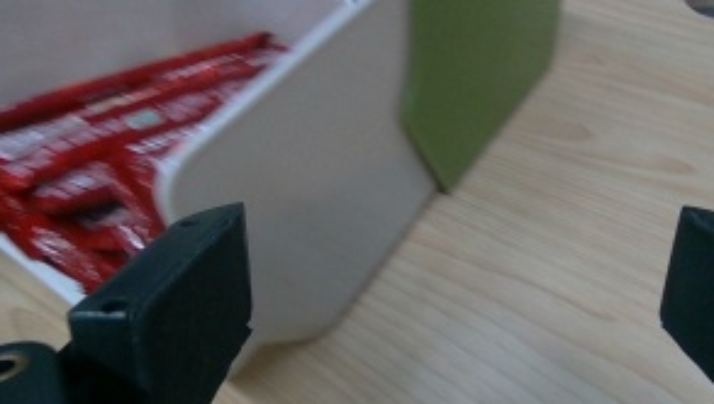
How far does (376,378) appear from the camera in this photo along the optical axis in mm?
190

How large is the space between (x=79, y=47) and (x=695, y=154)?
0.274m

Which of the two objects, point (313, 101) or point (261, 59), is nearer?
point (313, 101)

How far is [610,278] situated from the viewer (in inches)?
7.99

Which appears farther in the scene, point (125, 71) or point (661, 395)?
point (125, 71)

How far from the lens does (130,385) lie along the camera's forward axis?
0.064 meters

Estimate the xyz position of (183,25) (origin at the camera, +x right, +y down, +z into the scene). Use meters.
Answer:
(-0.078, -0.081, 0.251)

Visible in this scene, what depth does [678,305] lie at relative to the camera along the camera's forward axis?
0.085 meters

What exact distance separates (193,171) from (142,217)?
42 mm

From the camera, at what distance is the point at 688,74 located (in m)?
0.281

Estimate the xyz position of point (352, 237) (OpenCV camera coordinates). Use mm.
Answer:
(-1, 13, 191)

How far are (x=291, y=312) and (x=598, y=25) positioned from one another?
27.1 cm

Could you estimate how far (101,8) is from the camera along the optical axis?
0.719ft

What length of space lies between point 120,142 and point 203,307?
0.376 feet

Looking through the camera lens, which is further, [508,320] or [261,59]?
[261,59]

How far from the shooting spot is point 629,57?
0.977ft

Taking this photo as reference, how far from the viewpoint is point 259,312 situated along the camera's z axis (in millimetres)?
163

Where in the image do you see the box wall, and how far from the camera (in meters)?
(303, 200), 0.157 meters
